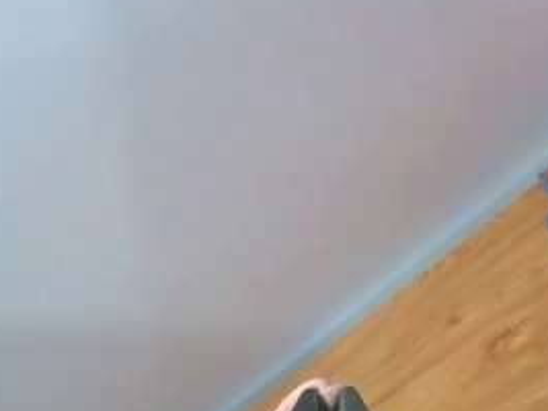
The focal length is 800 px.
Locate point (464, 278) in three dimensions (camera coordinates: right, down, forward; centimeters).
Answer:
(21.1, 8.0, 86.1)

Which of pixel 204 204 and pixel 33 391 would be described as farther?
pixel 33 391

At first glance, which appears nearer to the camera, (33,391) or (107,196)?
(107,196)

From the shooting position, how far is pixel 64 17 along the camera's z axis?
0.716 meters

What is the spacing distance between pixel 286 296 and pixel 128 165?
25.6 cm

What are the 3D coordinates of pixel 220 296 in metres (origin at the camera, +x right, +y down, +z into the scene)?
(-0.061, 0.108, 0.932)

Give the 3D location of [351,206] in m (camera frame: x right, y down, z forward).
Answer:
(0.087, 0.002, 0.883)

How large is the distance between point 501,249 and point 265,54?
324mm

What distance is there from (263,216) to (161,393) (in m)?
0.300

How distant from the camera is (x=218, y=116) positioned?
79.3cm

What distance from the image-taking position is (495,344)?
0.781m

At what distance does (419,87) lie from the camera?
0.805m

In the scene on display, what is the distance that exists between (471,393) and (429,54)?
33.6cm

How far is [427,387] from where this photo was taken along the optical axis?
2.679ft

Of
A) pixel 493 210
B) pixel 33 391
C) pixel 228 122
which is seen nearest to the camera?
pixel 228 122

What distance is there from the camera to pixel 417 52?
782 mm

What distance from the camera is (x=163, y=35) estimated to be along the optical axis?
738 mm

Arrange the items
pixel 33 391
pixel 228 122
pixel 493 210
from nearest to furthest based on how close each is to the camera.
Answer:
pixel 228 122 → pixel 493 210 → pixel 33 391

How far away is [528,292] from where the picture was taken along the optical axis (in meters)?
0.785

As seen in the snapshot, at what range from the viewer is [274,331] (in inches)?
38.50

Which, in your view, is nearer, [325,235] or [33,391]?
[325,235]

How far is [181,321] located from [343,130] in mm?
305

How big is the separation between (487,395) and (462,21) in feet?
1.186
